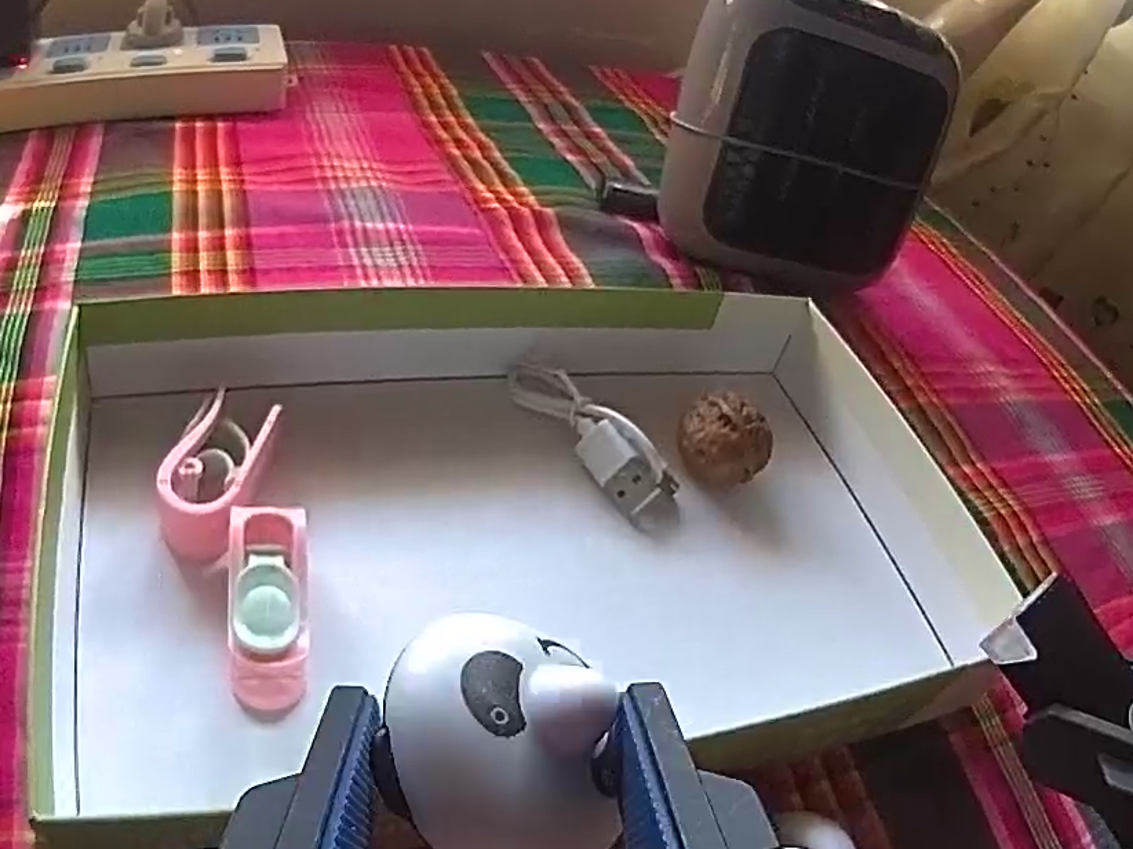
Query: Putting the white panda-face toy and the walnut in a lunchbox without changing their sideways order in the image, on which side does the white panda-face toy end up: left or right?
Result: left
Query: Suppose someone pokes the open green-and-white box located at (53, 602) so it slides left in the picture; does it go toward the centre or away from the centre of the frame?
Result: away from the centre
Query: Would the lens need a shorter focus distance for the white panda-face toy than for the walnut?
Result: yes
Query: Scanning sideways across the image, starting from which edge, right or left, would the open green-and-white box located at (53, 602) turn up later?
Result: right
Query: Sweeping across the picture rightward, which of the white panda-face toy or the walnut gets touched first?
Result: the white panda-face toy
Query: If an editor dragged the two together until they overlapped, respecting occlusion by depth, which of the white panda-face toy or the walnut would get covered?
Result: the walnut
